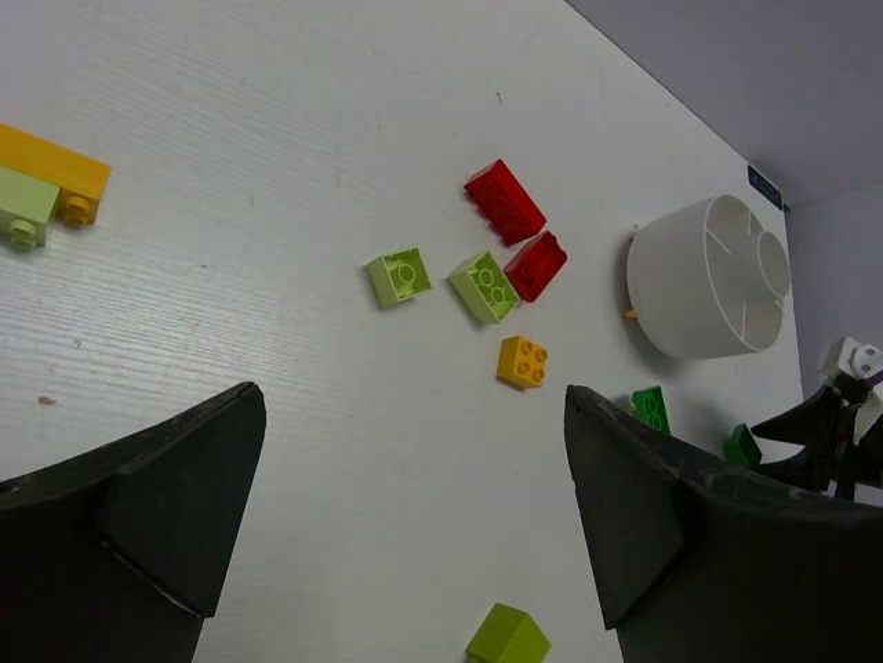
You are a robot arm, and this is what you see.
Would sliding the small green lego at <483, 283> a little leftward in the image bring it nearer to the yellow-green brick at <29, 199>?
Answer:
Yes.
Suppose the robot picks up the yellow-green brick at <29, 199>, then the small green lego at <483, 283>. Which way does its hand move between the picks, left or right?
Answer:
Right.
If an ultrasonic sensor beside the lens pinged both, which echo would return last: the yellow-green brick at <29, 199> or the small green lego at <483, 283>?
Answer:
The small green lego.
